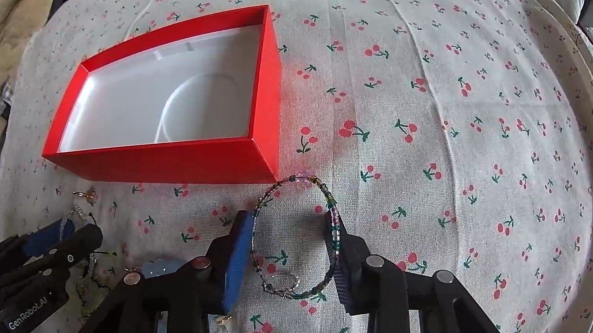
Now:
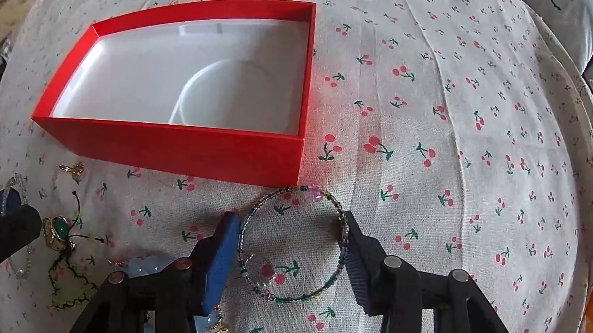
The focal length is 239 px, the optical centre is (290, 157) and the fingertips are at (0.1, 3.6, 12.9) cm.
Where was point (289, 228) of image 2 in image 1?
[273, 218]
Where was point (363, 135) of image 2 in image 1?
[337, 121]
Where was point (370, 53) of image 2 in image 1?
[340, 39]
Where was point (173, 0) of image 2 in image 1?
[152, 23]
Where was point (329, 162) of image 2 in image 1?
[306, 153]
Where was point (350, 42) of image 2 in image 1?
[319, 32]
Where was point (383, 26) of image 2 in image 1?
[352, 9]
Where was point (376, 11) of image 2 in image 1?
out of view
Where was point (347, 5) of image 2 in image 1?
out of view
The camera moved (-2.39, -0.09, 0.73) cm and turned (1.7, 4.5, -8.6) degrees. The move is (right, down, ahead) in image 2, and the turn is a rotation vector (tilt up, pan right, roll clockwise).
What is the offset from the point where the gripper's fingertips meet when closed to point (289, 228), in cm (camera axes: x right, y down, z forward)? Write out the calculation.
Same point in image 1: (273, 218)
Lens distortion: small
With the camera's turn undone = (273, 218) rotated by (-1.7, -4.5, 8.6) degrees = (244, 222)
Disparity in x = 244 − 289 = -45 px
Pixels from centre = 244 − 290 = -46 px
Depth = (focal length × move right − pixels from centre × move ahead) ÷ disparity = (239 × (-2.39) − (-46) × 0.73) ÷ (-45) = (-571.21 − (-33.58)) ÷ (-45) = -537.63 ÷ (-45) = 11.9 cm
Right of the camera = (x − centre x) × depth ÷ focal length = (289 − 290) × 11.9 ÷ 239 = 0.0 cm
Down from the camera = (y − centre y) × depth ÷ focal length = (228 − 157) × 11.9 ÷ 239 = 3.5 cm
Offset = (right, down, depth) − fingertips = (0.0, 3.5, 11.9) − (0.1, 3.6, 12.9) = (-0.1, -0.1, -1.0) cm
Would closing now pinch that exact spot? yes
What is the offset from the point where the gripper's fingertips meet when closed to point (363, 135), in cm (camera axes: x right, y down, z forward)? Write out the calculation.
Same point in image 1: (337, 121)
Lens distortion: small
With the camera's turn undone = (337, 121) rotated by (-1.7, -4.5, 8.6) degrees = (322, 135)
Disparity in x = 322 − 363 = -41 px
Pixels from centre = 322 − 290 = 32 px
Depth = (focal length × move right − pixels from centre × move ahead) ÷ disparity = (239 × (-2.39) − 32 × 0.73) ÷ (-41) = (-571.21 − 23.36) ÷ (-41) = -594.57 ÷ (-41) = 14.5 cm
Right of the camera ≈ 4.6 cm
Down from the camera ≈ -1.4 cm
Offset = (right, down, depth) − fingertips = (4.6, -1.4, 14.5) − (0.1, 3.6, 12.9) = (4.5, -5.0, 1.6) cm
Would closing now pinch that exact spot? no
